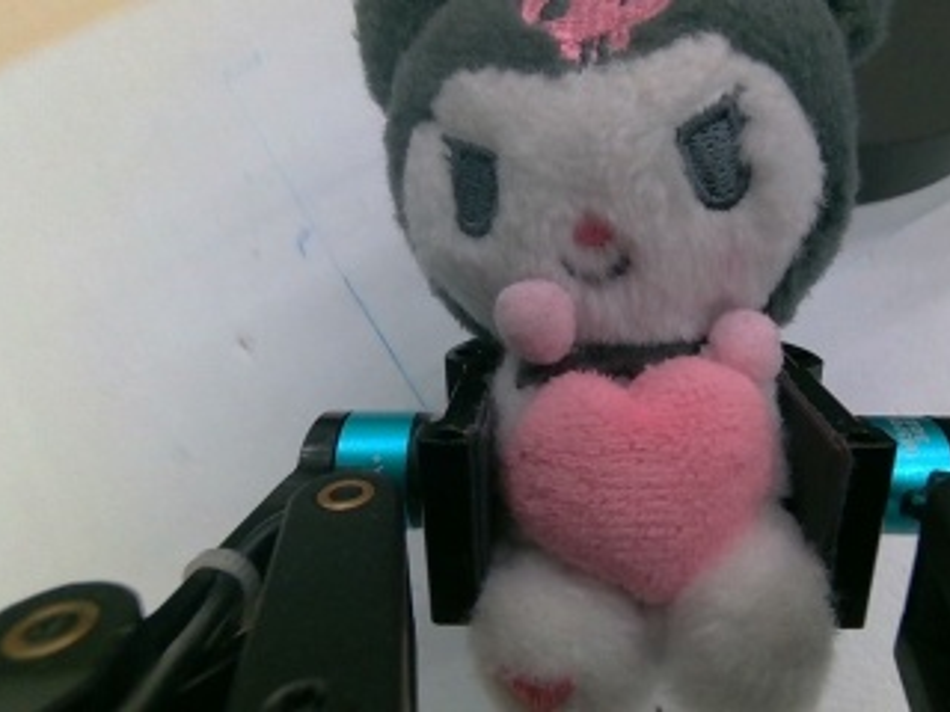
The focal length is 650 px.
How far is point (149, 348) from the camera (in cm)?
17.8
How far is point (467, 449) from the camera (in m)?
0.074
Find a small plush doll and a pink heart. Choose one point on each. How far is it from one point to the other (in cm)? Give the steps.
Small plush doll: pixel (621, 132), depth ≈ 5.8 cm
Pink heart: pixel (639, 461), depth ≈ 6.5 cm
Gap across the image ≈ 3.1 cm
Depth gap = 6.5 - 5.8 = 0.7 cm
Total distance = sqrt(gap across the image^2 + depth gap^2) = sqrt(3.1^2 + 0.7^2) = 3.2 cm
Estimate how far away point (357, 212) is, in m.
0.188
